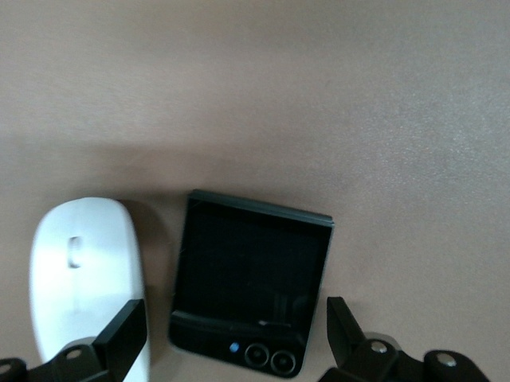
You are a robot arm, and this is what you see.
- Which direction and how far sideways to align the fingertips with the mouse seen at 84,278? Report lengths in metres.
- 0.074 metres left
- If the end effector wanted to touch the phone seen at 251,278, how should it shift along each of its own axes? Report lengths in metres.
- 0.008 metres right, 0.020 metres up, 0.014 metres back
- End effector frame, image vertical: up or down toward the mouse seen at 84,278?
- up
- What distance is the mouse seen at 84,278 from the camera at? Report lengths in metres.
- about 0.149 metres
